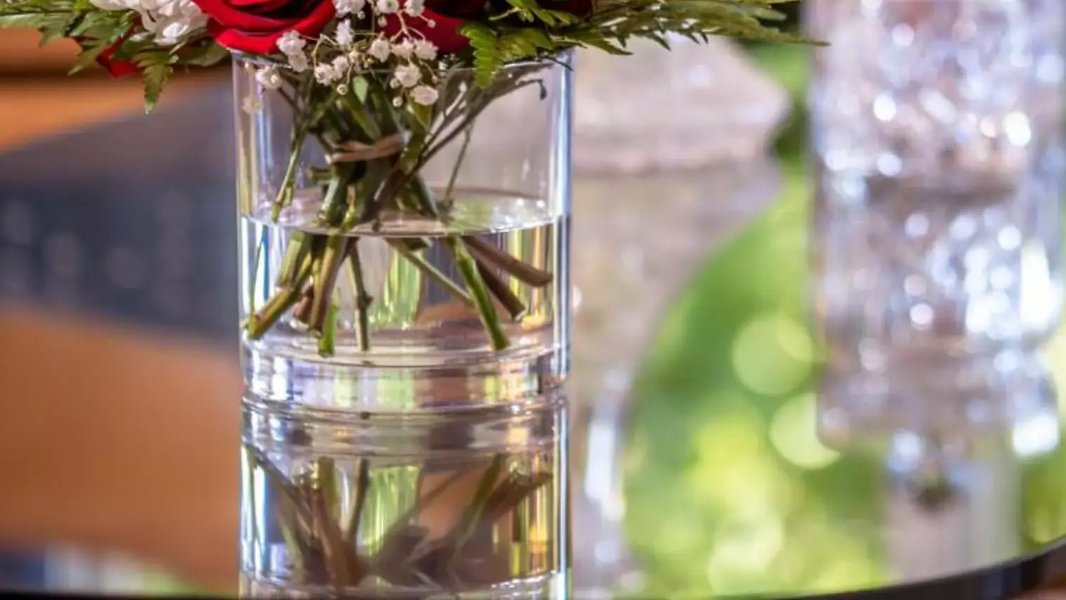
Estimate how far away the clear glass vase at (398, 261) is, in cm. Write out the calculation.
Edge pixels: (532, 66), (530, 403)
True size ≈ 10.2 cm
Size in the image = √((532 - 530)² + (403 - 66)²) = 337 px
Focal length ≈ 5740 px
Depth = focal length · true size / size in the image = 5740 · 10.2 / 337 = 173.7 cm
